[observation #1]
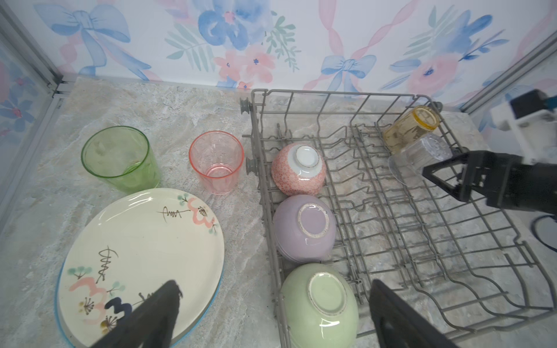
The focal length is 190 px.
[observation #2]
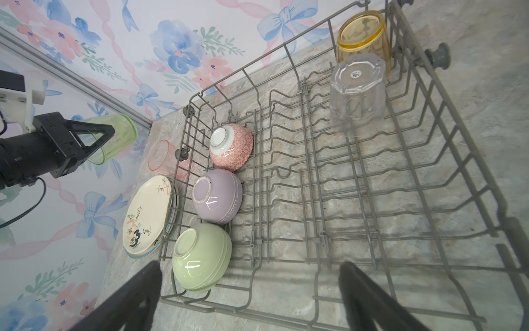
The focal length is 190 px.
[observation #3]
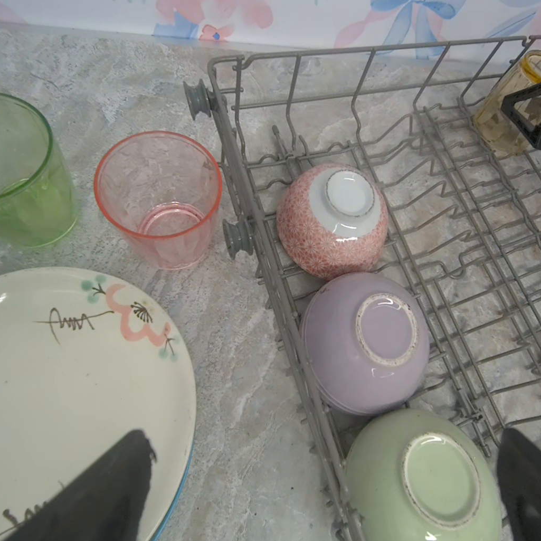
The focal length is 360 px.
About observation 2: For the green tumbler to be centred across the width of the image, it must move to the right.
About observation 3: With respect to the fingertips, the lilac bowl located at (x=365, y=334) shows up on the right side of the frame.
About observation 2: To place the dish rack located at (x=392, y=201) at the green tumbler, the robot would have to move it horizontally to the left in the image.
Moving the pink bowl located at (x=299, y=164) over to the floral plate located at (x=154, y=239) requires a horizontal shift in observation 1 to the left.
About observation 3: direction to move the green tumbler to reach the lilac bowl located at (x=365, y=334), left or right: right
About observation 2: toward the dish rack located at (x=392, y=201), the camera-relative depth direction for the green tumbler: closer
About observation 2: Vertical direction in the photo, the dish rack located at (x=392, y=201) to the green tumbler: up.
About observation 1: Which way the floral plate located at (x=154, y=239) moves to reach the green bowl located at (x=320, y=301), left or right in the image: right.
